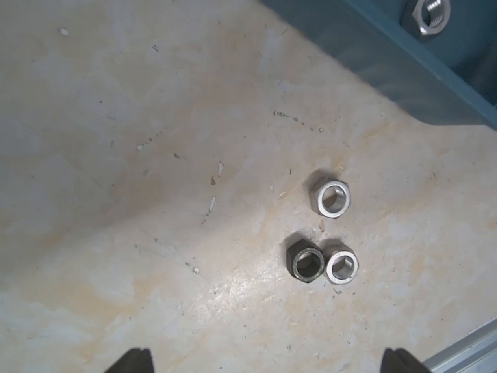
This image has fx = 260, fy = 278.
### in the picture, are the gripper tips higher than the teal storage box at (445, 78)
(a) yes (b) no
b

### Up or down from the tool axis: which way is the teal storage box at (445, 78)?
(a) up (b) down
a

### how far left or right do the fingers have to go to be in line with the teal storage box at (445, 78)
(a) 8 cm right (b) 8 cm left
a

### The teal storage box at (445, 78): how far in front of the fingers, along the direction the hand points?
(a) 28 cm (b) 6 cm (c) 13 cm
b

